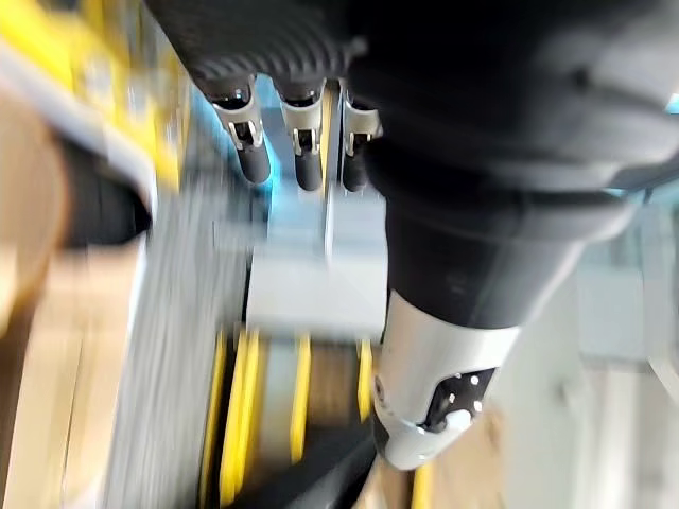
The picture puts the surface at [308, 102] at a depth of 5.2 in.
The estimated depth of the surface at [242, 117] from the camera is 4.9 in.
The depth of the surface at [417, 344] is 3.7 in.
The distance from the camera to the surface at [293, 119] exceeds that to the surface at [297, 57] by 2.7 in.
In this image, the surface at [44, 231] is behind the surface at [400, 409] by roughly 6.5 in.
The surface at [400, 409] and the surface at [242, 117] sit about 4.9 in from each other.
